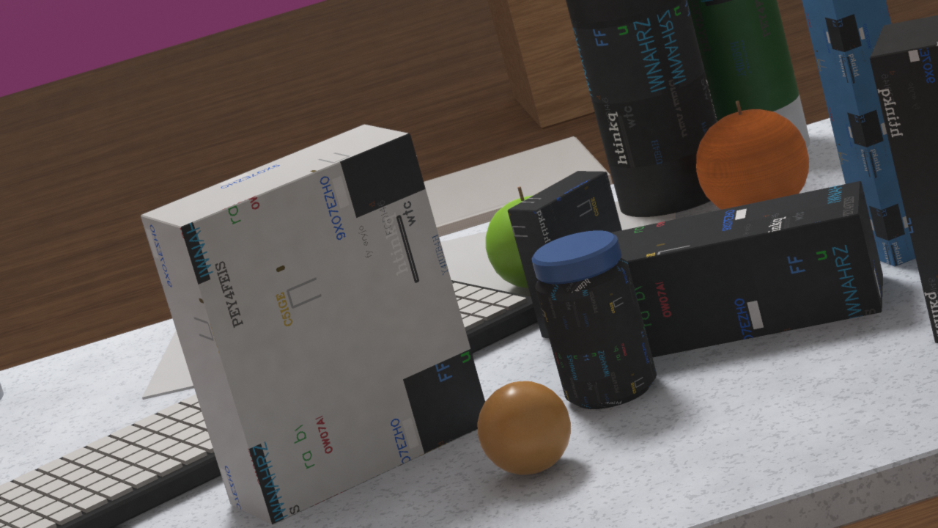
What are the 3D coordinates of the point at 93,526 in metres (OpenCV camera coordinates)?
(-0.239, 0.167, 1.870)

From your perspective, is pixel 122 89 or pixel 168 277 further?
pixel 122 89

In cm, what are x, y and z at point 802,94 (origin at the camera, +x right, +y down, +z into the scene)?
(55.4, -28.0, 486.8)

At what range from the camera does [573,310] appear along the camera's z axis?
1830mm

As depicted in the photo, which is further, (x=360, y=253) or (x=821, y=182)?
(x=821, y=182)

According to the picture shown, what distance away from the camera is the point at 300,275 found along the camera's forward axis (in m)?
1.801

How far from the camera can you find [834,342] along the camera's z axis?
6.101ft

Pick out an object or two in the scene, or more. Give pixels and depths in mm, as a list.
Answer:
- ball (524, 427): 1750 mm

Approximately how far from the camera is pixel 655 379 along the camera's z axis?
1881 mm

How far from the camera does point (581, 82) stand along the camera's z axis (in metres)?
5.083

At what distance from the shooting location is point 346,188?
5.935 feet

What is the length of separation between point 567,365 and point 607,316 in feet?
0.144

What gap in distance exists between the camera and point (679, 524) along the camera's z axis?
165.1 centimetres

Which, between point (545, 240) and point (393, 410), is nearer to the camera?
point (393, 410)

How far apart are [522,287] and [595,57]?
0.193m

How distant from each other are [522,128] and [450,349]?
3.291m

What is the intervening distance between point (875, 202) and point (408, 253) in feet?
1.091

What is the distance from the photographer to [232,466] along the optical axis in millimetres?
1837
